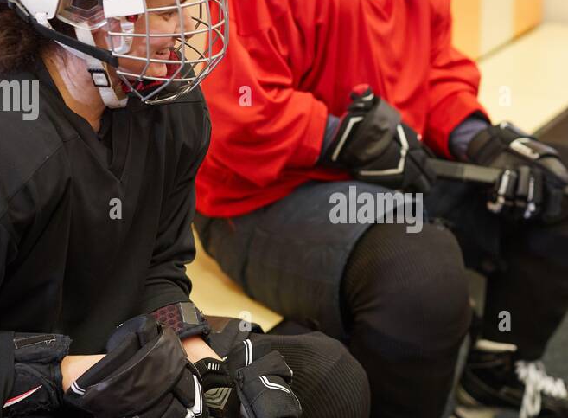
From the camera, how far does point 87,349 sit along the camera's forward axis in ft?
5.13

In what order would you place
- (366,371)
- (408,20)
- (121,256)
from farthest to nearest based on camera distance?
(408,20) → (366,371) → (121,256)

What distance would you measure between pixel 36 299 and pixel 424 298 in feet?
2.07

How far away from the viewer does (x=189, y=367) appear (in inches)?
57.8

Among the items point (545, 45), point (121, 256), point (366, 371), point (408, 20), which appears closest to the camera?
point (121, 256)

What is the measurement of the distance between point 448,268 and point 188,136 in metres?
0.48

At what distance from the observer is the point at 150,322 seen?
145cm

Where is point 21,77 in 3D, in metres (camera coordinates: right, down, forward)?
(-0.29, -0.15, 1.44)

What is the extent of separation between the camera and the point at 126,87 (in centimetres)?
146

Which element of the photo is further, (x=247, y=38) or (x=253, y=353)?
(x=247, y=38)

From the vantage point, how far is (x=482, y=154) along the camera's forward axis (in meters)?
2.23

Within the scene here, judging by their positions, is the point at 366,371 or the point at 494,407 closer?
the point at 366,371

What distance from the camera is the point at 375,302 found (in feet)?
6.16

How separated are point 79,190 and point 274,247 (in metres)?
0.56

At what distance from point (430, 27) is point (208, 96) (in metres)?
0.51

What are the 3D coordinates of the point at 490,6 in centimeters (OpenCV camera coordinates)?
(55, -54, 332)

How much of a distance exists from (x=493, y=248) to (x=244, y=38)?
62cm

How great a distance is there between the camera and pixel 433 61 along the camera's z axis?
2.35 meters

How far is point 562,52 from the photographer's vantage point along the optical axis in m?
3.35

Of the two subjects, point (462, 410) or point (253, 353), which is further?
point (462, 410)

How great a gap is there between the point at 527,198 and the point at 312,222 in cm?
40

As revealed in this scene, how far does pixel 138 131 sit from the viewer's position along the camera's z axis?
1.56 meters

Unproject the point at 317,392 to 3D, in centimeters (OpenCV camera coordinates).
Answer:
(4, 24, 163)
